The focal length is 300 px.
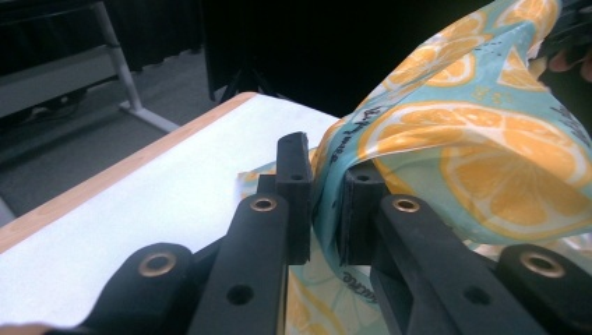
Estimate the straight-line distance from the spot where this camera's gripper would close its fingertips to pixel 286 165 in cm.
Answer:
1.6

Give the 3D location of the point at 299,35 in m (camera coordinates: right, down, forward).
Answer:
(0.016, -0.592, 1.352)

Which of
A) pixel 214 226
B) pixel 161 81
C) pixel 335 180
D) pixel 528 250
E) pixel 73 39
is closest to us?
pixel 528 250

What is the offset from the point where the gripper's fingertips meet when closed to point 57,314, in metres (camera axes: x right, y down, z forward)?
(-0.206, 0.129, 0.147)

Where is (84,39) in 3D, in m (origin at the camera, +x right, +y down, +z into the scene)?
(-1.238, -0.750, 1.759)

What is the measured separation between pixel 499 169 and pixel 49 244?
0.39 meters

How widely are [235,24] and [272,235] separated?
147.3 centimetres

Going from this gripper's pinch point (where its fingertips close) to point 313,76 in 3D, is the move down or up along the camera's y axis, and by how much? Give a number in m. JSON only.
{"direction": "up", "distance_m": 0.430}

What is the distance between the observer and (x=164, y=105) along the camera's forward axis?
1.83 meters

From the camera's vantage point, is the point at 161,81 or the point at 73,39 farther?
the point at 161,81

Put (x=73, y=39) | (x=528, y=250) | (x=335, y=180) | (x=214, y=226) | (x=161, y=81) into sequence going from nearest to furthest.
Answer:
(x=528, y=250)
(x=335, y=180)
(x=214, y=226)
(x=73, y=39)
(x=161, y=81)

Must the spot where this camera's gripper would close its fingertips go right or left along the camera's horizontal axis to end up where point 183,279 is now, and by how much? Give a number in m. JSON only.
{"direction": "left", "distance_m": 0.026}

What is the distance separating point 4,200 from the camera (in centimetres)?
123.7

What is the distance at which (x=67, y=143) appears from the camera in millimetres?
1530

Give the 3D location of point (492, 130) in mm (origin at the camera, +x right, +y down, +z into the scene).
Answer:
(63, -12, 97)

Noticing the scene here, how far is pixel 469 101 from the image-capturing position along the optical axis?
10.5cm

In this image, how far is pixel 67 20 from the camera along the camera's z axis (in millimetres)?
1666

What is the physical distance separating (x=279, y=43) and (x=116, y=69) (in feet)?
2.86

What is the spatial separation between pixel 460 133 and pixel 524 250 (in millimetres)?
44

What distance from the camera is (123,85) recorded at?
5.314ft

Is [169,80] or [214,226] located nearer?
[214,226]

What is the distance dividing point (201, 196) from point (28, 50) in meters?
1.87

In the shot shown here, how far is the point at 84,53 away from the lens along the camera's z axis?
1.46 m

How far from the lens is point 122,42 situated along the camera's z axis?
197.3cm

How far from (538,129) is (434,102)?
3.3cm

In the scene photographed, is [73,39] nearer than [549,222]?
No

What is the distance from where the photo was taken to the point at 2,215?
1.14m
